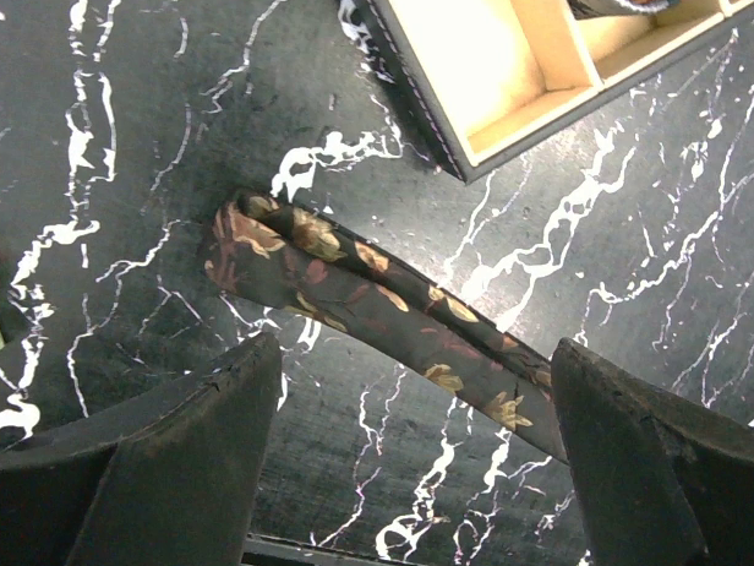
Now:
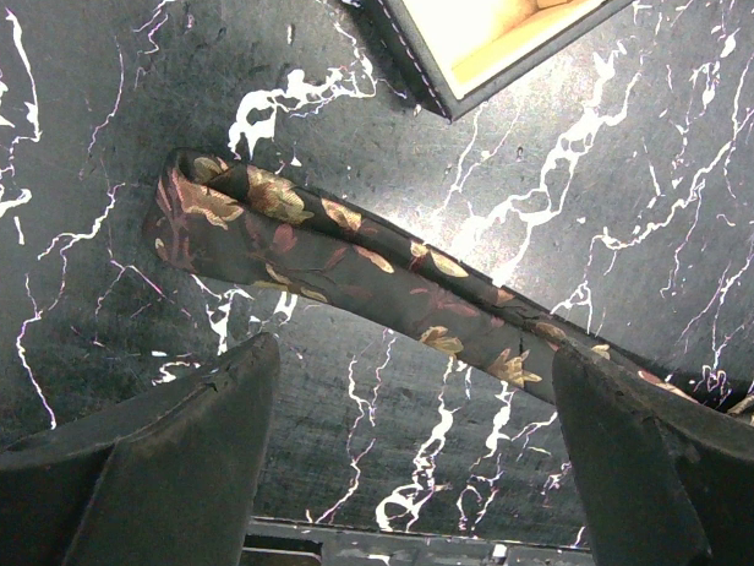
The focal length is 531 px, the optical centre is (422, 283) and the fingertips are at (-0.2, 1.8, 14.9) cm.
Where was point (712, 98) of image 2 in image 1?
[701, 173]
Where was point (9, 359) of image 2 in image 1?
[59, 369]
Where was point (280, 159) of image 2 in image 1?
[315, 207]
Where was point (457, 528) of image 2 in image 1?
[452, 562]
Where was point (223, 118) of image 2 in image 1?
[269, 169]
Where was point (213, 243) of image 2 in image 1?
[255, 269]
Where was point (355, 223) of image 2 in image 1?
[382, 265]
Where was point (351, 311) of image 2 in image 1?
[367, 343]
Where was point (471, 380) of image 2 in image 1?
[472, 417]
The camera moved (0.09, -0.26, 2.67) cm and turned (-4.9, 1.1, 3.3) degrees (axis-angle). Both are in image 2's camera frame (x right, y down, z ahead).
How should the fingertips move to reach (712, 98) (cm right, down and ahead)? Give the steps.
Same point in image 1: (701, 173)
Lens distortion: small
Without the rotation = (701, 173) rotated by (4.9, -1.1, -3.3) degrees = (686, 110)
Parallax in x = 686 - 712 = -26 px
Pixels from centre = 686 - 422 = 264 px
Depth = (focal length * move right - pixels from centre * move ahead) / parallax = (531 * 0.09 - 264 * 2.67) / (-26) = (47.79 - 704.88) / (-26) = -657.09 / (-26) = 25.3 cm
Right of the camera ~ 14.0 cm
Down from the camera ~ -8.9 cm
From the fingertips = (right, down, depth) - fingertips = (14.0, -8.9, 25.3) - (-0.2, 1.8, 14.9) = (14.2, -10.7, 10.4) cm
Is that point where the fingertips would close? no
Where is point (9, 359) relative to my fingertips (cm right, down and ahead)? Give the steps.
Same point in image 1: (59, 369)
Lens distortion: small
Without the rotation = (59, 369) rotated by (4.9, -1.1, -3.3) degrees = (53, 345)
Parallax in x = 53 - 9 = 44 px
Pixels from centre = 53 - 422 = -369 px
Depth = (focal length * move right - pixels from centre * move ahead) / parallax = (531 * 0.09 - (-369) * 2.67) / 44 = (47.79 - (-985.23)) / 44 = 1033.02 / 44 = 23.5 cm
Right of the camera ~ -18.6 cm
Down from the camera ~ 3.4 cm
From the fingertips = (right, down, depth) - fingertips = (-18.6, 3.4, 23.5) - (-0.2, 1.8, 14.9) = (-18.4, 1.6, 8.6) cm
Is that point where the fingertips would close? no
